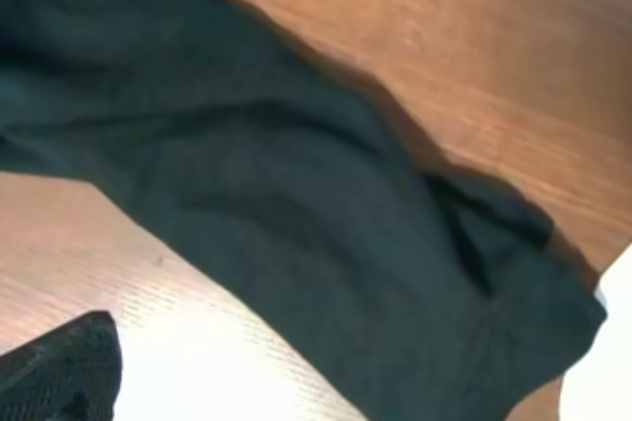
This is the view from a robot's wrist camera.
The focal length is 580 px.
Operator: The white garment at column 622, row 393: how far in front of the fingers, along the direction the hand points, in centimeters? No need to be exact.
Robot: approx. 17 centimeters
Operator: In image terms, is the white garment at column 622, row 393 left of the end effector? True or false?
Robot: false
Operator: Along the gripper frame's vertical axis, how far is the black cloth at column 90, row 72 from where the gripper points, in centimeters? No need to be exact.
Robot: 2 centimeters down
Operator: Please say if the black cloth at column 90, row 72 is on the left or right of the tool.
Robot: left
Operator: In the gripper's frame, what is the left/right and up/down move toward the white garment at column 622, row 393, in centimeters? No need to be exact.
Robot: 12 centimeters right, then 19 centimeters down
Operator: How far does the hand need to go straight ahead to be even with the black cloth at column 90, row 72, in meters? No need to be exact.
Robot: approx. 0.24 meters
